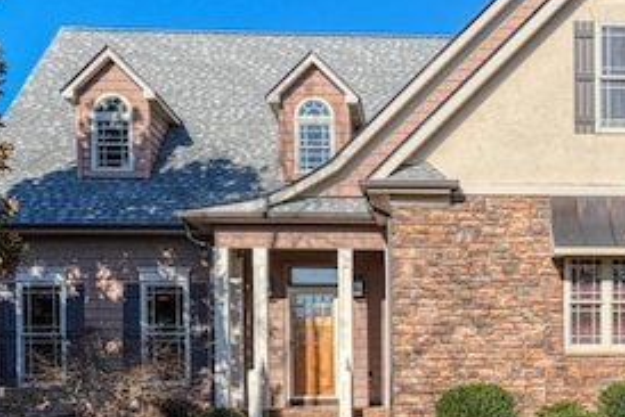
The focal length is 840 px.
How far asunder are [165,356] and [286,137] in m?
4.93

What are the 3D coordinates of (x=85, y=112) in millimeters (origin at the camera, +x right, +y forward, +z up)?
(-4388, 17543, 1845)

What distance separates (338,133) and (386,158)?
2958mm

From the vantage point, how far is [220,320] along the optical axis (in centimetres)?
1501

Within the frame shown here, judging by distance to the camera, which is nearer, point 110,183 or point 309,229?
point 309,229

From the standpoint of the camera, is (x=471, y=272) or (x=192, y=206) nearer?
(x=471, y=272)

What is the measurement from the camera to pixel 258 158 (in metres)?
18.1

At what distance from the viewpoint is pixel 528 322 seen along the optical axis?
13.2 metres

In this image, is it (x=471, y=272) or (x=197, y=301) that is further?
(x=197, y=301)

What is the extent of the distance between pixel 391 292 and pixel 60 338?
6.63 metres

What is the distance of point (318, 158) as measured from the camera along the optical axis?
1741cm

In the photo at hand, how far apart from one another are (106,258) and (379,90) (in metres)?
7.09

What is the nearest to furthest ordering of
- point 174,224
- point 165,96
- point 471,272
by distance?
point 471,272 < point 174,224 < point 165,96

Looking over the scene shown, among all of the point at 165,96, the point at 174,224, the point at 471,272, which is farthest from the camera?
the point at 165,96

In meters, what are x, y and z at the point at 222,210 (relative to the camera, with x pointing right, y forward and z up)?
(-1.45, 14.29, -0.06)

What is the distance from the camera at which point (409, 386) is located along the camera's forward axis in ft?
43.4

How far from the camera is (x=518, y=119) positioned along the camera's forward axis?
13.7m

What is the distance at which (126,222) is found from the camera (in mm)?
16348

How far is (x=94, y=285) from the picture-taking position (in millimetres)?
16435

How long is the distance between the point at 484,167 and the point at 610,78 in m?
2.56

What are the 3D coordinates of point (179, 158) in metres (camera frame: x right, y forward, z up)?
(-2.70, 18.16, 1.01)

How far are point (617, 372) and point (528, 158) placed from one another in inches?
150

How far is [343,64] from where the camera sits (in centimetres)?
2009
